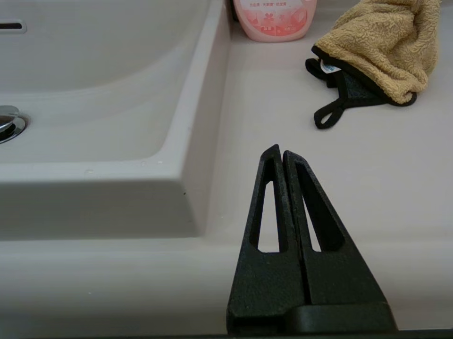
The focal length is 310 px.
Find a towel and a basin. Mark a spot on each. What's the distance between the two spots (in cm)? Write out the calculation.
Towel: at (379, 43), depth: about 29.5 cm
Basin: at (106, 67), depth: about 40.8 cm
Offset in the image plane: about 32.4 cm
Depth offset = 40.8 - 29.5 = 11.3 cm
Distance = sqrt(offset in the image plane^2 + depth offset^2) = sqrt(32.4^2 + 11.3^2) = 34.3 cm
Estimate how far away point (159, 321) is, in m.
0.18
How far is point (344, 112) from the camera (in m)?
0.31
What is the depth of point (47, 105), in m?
0.42
